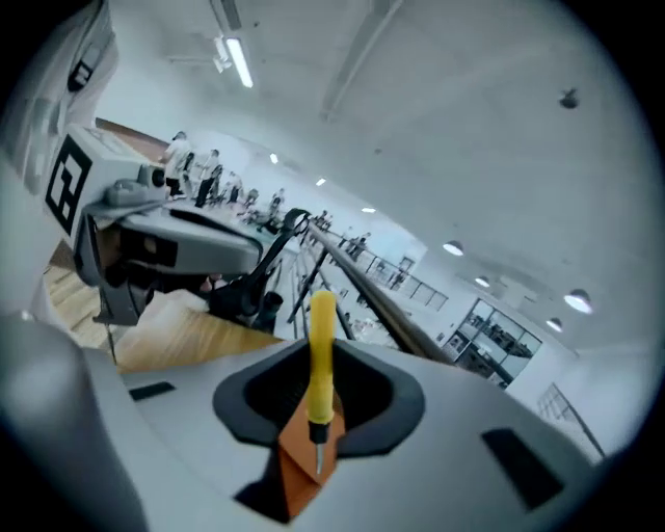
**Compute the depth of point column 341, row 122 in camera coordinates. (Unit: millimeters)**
2474 mm

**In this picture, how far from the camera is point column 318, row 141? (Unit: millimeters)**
2892 mm

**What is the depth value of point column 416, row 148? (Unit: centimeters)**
227.1 cm

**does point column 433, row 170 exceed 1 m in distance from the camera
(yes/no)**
Yes

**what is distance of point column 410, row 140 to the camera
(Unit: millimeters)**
2194 mm

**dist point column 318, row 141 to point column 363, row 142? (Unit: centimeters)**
96.0 cm

